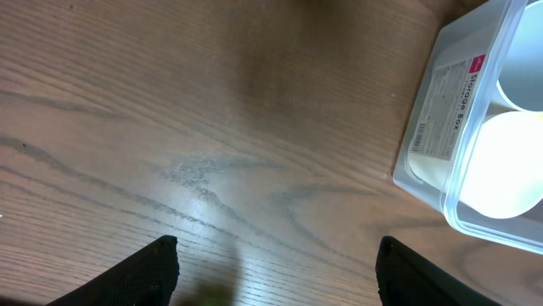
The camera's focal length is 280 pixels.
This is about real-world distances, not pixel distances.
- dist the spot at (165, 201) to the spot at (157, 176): 2.5 cm
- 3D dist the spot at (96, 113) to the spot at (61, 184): 7.3 cm
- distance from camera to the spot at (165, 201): 26.1 cm
